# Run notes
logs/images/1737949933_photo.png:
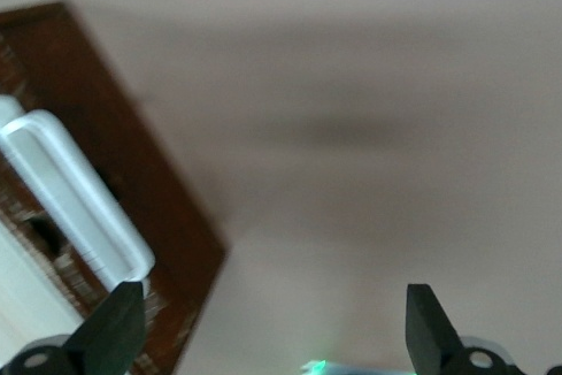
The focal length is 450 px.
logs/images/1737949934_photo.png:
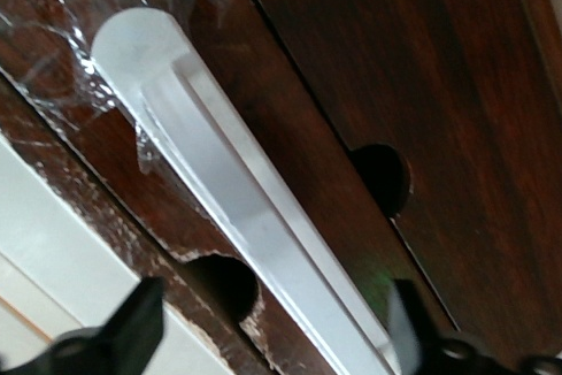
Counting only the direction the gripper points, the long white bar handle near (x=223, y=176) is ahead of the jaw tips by 0.6 centimetres.
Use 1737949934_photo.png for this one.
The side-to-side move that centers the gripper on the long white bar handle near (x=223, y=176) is 1.8 centimetres to the left.
